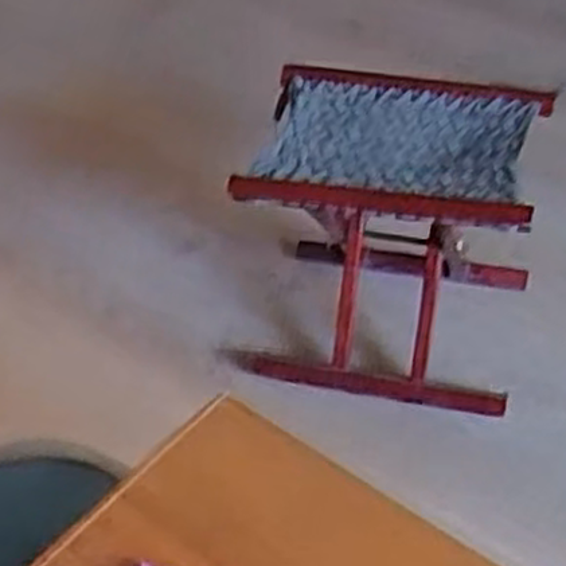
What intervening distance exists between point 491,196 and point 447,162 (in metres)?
0.074

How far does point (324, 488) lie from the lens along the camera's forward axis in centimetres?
63.9

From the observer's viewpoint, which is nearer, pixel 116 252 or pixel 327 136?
pixel 327 136

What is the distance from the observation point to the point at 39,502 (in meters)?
0.906

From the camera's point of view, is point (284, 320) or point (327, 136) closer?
point (327, 136)

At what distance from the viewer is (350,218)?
1289 millimetres

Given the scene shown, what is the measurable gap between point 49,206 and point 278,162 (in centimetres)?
55.3

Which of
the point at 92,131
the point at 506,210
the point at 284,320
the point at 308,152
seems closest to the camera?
the point at 506,210

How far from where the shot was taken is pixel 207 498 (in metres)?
0.643

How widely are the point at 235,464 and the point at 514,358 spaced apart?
27.60 inches

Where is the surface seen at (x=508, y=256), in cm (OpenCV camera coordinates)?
(30.1, -3.6, 136.9)

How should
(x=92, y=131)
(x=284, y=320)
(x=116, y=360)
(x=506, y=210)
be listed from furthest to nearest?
(x=92, y=131) → (x=284, y=320) → (x=116, y=360) → (x=506, y=210)

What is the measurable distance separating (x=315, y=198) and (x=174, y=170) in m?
0.498

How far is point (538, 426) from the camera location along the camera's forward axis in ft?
4.021

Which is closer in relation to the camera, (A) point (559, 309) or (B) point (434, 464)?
(B) point (434, 464)

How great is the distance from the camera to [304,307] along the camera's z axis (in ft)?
4.702

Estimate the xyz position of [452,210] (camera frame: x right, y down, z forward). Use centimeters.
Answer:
(17.1, -7.3, 104.4)

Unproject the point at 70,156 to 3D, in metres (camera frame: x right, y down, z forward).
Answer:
(-0.323, -0.191, 1.600)

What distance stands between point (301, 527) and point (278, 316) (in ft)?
2.721

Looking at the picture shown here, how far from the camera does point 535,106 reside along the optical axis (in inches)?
44.58

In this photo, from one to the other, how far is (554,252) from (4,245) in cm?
76.9

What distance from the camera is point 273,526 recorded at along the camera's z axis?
625 mm

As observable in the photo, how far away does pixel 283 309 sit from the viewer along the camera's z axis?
1444 mm
